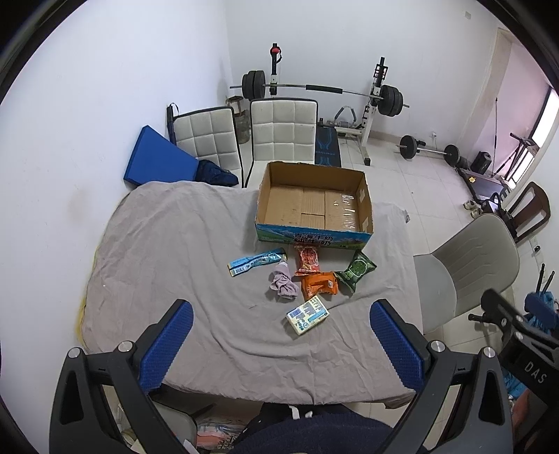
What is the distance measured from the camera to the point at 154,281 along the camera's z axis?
59.6cm

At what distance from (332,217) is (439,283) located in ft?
2.428

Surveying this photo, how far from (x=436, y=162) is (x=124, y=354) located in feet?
9.828

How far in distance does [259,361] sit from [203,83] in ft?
5.883

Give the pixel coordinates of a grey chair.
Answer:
(468, 265)

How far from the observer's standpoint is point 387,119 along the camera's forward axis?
1.937 meters

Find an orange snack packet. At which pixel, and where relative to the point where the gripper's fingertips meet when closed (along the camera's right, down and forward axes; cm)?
[320, 284], offset (11.1, 10.3, 46.5)

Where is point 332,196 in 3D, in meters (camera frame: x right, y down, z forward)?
(0.188, -0.147, 0.767)

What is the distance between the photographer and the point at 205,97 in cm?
137.9

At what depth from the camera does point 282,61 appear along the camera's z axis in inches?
59.24

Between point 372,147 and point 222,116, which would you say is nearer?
point 222,116

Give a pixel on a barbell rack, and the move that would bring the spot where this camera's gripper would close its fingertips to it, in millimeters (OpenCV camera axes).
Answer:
[374, 96], offset (828, -1283, 1359)

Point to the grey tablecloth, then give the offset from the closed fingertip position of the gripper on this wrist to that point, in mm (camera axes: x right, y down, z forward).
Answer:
[168, 251], offset (-382, 19, 521)

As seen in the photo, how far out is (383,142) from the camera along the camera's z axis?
218.1 centimetres

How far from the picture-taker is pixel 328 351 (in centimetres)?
50.8

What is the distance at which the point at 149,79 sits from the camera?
69.4cm

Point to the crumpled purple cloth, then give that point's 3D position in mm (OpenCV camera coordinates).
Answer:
(283, 281), at (6, 129, 598)

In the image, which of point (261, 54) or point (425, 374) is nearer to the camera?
point (425, 374)

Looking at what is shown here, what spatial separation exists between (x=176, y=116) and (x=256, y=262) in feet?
3.205

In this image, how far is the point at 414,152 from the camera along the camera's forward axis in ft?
6.104

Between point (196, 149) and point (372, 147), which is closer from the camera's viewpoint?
point (196, 149)

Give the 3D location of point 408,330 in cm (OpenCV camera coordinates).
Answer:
(6.3, 4.7, 8.5)
